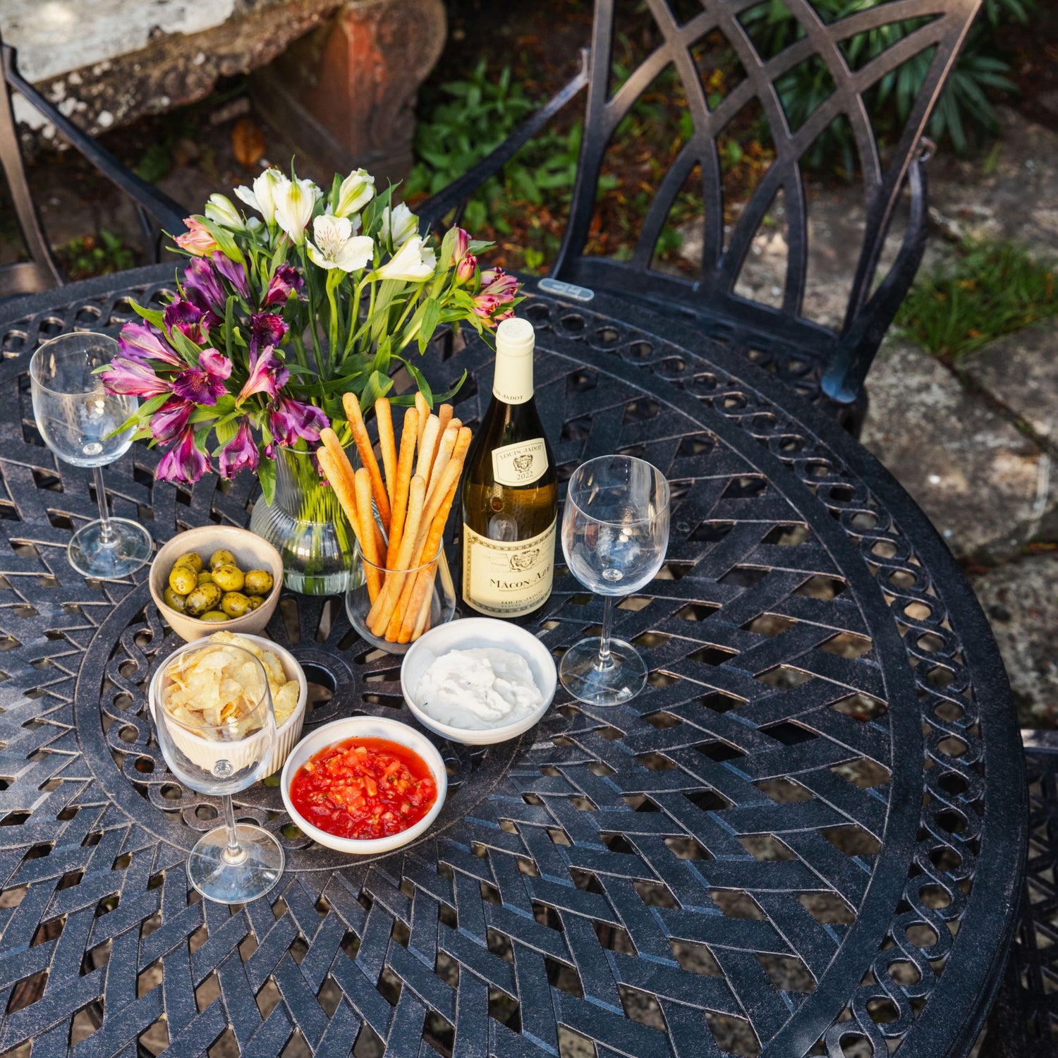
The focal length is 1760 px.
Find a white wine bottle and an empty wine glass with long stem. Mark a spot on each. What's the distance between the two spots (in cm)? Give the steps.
White wine bottle: pixel (509, 490), depth ≈ 159.1 cm
Empty wine glass with long stem: pixel (89, 444), depth ≈ 158.9 cm
Difference in the image plane ≈ 38.2 cm
Depth difference = 159.1 − 158.9 = 0.2 cm
Distance = √(difference in the image plane² + depth difference²) = √(38.2² + 0.2²) = 38.2 cm
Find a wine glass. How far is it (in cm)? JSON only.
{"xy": [220, 766], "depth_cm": 133.7}
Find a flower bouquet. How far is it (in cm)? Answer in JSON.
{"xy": [295, 344], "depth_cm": 147.6}
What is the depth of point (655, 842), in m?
1.448
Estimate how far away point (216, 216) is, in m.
1.414
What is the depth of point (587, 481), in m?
1.567
